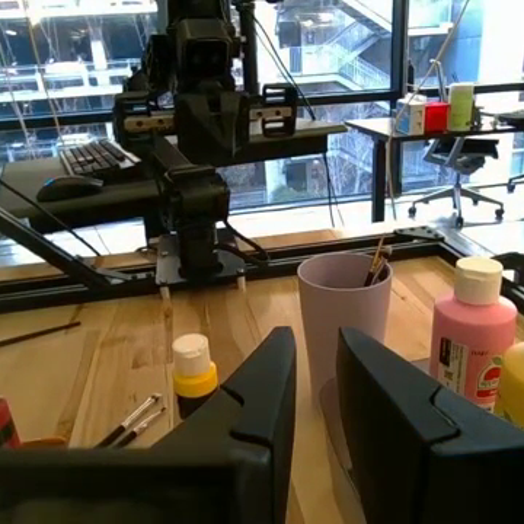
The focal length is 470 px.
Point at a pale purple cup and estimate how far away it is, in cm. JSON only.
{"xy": [341, 304], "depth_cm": 35.0}
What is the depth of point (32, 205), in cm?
86.3
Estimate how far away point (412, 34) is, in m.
3.517
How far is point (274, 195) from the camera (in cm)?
375.6
